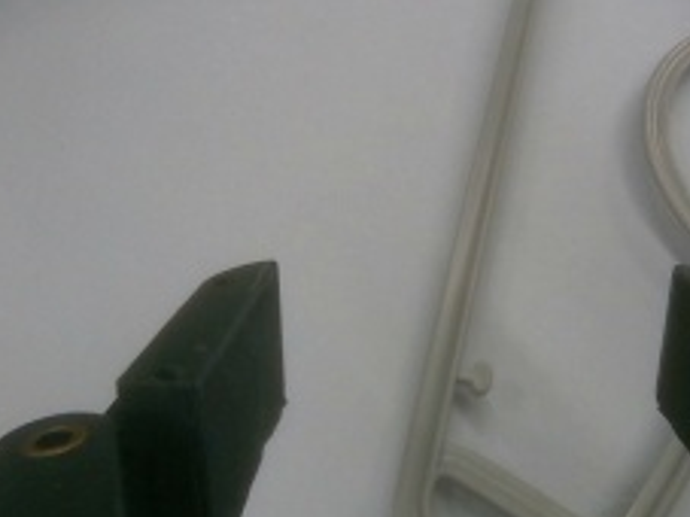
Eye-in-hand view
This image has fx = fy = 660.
Operator: Between the surface at (110, 336) and the surface at (220, 53), which is nearer the lens?
Robot: surface at (110, 336)
Operator: For this image, determine the depth of the surface at (323, 482). Measure in metres.
Robot: 0.189
Operator: how far away is the surface at (22, 53) from the surface at (110, 336)
Measure in metres.
Robot: 0.144
Operator: Is the gap between the camera and the surface at (37, 323) smaller than 0.095 m? Write 1 for yes and 0 for no.
Robot: 0
